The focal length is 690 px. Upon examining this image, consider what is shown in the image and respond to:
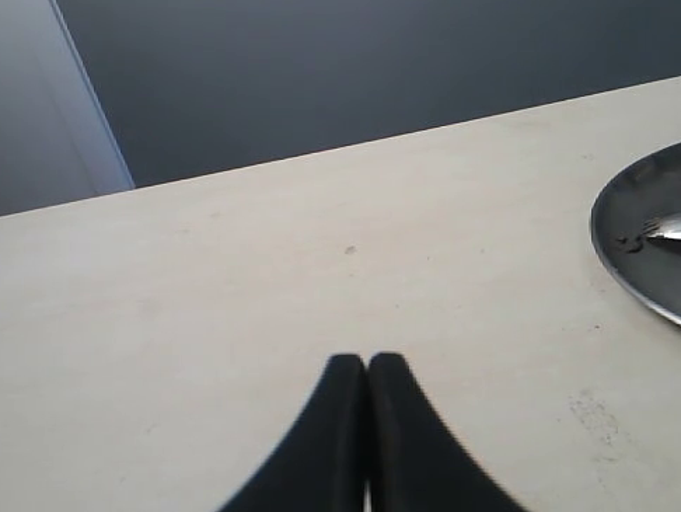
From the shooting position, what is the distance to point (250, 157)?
1111mm

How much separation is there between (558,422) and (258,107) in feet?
2.676

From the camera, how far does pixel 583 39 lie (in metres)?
1.027

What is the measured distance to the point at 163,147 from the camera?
1.098m

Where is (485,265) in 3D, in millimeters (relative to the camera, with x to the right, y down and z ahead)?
(102, 7, 484)

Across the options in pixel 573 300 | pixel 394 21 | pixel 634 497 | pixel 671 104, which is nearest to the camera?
pixel 634 497

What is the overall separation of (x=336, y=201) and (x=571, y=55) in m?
0.611

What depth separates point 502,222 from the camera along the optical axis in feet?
1.740

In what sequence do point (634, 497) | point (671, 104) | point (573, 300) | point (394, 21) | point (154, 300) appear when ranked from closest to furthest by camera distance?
1. point (634, 497)
2. point (573, 300)
3. point (154, 300)
4. point (671, 104)
5. point (394, 21)

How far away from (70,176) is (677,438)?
0.967 m

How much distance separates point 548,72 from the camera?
105.5cm

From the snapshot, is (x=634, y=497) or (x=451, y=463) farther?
(x=634, y=497)

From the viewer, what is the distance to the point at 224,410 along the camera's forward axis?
41.8cm

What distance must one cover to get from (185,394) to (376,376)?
1.161 ft

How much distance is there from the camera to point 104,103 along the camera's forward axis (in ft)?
3.454

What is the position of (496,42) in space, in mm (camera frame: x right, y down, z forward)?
(237, -323, 1028)

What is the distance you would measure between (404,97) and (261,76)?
22.4 cm

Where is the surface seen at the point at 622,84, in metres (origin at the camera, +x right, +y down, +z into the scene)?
(0.443, -0.269, 1.068)

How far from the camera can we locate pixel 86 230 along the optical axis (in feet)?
2.217

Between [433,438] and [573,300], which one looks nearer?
[433,438]

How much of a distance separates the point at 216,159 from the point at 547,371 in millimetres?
818

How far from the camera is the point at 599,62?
3.431 feet

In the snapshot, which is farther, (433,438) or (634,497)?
(634,497)
